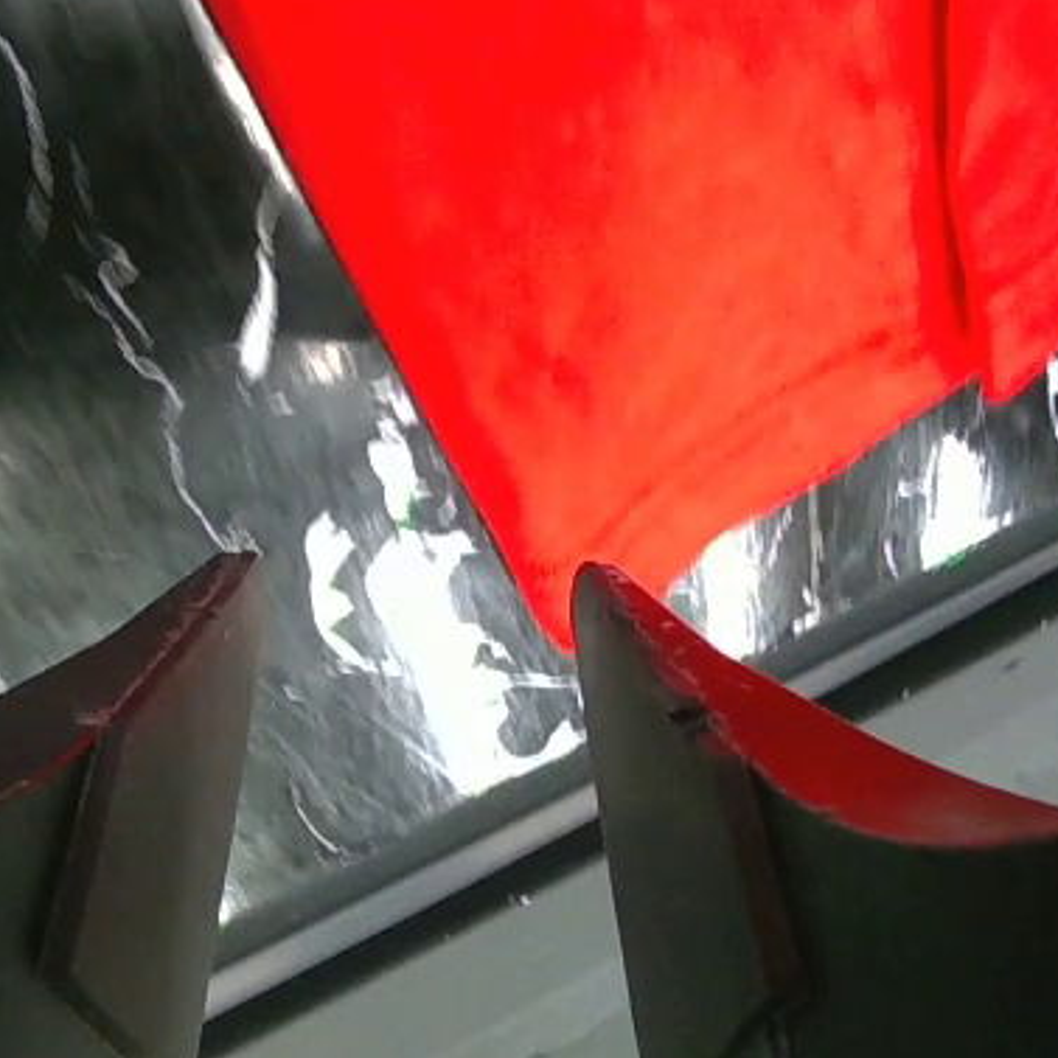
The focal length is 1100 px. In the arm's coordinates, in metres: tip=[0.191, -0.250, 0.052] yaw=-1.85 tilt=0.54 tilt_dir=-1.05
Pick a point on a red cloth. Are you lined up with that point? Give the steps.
Red cloth: pixel (728, 110)
Going straight down, the gripper lands at: (320, 452)
Gap right in the picture ≈ 0.068 m
Gap up in the picture ≈ 0.053 m
Picture right, in the arm's axes = (cos(yaw), sin(yaw)) = (cos(-1.85), sin(-1.85)) = (-0.276, -0.961)
Picture up, in the arm's axes = (-sin(yaw), cos(yaw)) = (0.961, -0.276)
Move = gap right · picture right + gap up · picture up = 0.068 · (-0.276, -0.961) + 0.053 · (0.961, -0.276) = (0.032, -0.080) m
New position = tip + move = (0.191, -0.250) + (0.032, -0.080) = (0.223, -0.330) m
Length of the move = √(0.032² + (-0.080)²) = 0.086 m
Lined up (within 0.02 m)? 0.086 ≥ 0.02, so no
